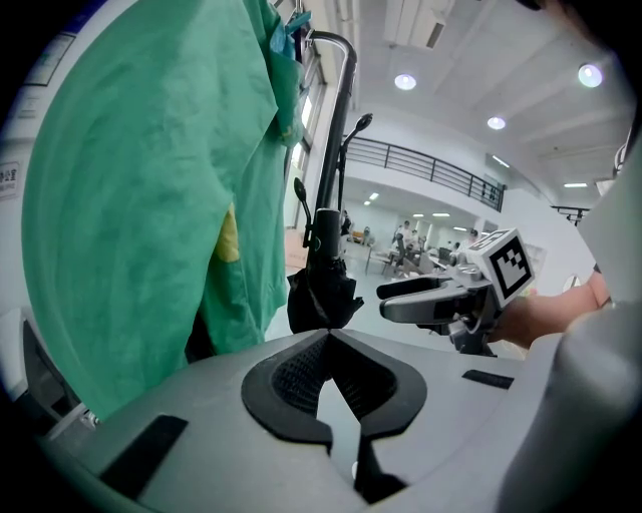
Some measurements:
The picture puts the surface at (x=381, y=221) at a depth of 14.9 ft.
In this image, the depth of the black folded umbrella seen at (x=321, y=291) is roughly 0.7 ft.
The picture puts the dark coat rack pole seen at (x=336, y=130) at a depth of 0.7 ft.
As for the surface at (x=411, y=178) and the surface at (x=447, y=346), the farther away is the surface at (x=411, y=178).
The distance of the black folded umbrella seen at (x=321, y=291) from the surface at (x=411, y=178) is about 17.2 ft.
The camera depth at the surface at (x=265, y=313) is 1.2 ft.
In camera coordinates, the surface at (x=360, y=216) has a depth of 15.2 ft.
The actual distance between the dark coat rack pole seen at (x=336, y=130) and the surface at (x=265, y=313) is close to 1.4 ft.
